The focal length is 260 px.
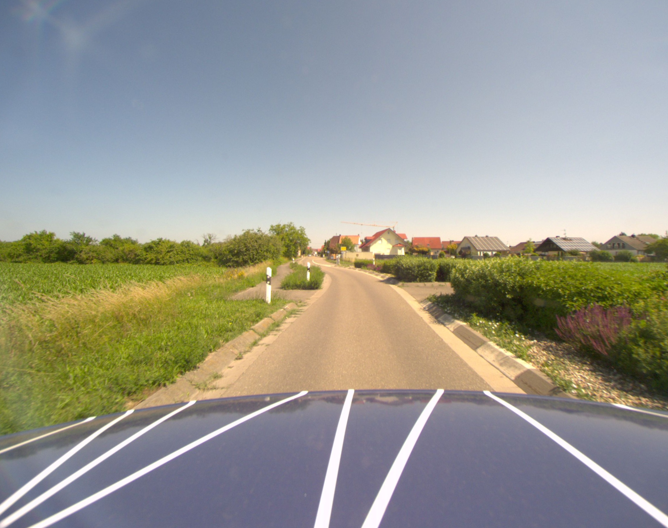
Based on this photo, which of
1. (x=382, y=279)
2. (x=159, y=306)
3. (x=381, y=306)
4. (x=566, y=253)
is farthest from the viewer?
(x=566, y=253)

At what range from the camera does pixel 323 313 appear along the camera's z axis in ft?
25.3

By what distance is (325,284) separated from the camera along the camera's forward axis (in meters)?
15.2

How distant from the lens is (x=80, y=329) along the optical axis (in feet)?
13.9

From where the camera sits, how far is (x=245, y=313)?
6966 millimetres

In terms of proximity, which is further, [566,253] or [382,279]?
[566,253]

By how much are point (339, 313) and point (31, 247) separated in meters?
80.8

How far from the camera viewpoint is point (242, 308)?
7.89 m

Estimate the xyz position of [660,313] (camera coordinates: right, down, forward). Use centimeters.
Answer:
(445, 67, 330)

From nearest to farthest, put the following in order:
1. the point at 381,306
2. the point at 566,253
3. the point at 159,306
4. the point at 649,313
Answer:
the point at 649,313
the point at 159,306
the point at 381,306
the point at 566,253

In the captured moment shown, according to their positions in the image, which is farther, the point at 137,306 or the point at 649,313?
the point at 137,306

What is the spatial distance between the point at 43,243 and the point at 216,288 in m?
75.1

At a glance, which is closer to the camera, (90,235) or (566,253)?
(90,235)

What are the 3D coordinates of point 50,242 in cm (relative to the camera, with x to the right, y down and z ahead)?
(-5987, -458, 6040)

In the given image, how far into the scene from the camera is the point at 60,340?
4.74 meters

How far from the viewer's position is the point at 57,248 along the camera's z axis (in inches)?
2255

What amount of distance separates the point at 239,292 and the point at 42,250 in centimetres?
7308

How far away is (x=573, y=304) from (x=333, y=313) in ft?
17.5

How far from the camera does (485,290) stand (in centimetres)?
537

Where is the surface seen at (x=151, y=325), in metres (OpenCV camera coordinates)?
(-3.60, 1.21, 5.57)

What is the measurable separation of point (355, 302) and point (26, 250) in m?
80.1

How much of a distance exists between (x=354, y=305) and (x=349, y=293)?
2814mm

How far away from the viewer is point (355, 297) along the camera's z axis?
33.9 feet
